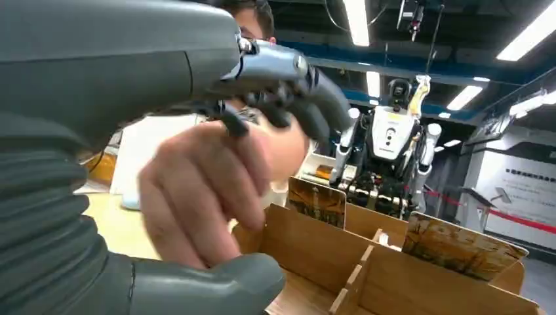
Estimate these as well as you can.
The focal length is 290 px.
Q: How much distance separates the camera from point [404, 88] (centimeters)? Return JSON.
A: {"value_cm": 198.3}
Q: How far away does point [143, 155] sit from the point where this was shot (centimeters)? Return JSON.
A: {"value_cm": 61.0}
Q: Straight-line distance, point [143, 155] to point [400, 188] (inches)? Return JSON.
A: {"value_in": 72.2}
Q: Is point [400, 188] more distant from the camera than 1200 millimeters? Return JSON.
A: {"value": true}
